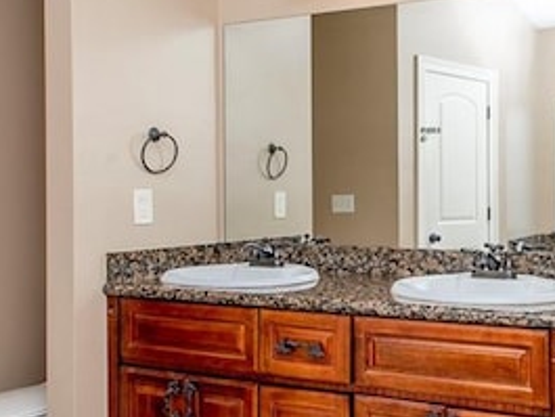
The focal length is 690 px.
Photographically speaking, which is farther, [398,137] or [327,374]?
[398,137]

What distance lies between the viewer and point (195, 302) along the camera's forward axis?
2.11 metres

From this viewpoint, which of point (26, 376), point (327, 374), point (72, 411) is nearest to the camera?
point (327, 374)

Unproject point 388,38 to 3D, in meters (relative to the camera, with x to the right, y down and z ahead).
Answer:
(0.40, -0.60, 2.43)

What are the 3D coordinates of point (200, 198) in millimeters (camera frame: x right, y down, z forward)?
(-279, -37, 2726)

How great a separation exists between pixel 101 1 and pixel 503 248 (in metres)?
1.51

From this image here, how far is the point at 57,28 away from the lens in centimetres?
226

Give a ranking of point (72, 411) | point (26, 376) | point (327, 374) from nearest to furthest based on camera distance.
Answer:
point (327, 374), point (72, 411), point (26, 376)

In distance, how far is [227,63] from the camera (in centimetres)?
280

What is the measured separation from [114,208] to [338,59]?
0.94 metres

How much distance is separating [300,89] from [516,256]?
104cm

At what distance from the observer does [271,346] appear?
6.49ft

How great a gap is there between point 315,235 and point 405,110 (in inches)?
22.8

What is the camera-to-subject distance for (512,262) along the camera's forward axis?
214 cm

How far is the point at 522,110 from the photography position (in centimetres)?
217

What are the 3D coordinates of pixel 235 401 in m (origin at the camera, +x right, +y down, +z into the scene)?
(-0.11, 0.56, 2.04)

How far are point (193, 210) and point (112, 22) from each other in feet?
2.36

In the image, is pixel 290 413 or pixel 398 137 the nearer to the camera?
pixel 290 413

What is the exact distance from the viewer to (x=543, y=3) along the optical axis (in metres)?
2.10

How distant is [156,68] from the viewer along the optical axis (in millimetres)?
2547

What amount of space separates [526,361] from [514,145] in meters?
0.88

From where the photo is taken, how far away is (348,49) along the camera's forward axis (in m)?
2.51

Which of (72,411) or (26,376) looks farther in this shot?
(26,376)
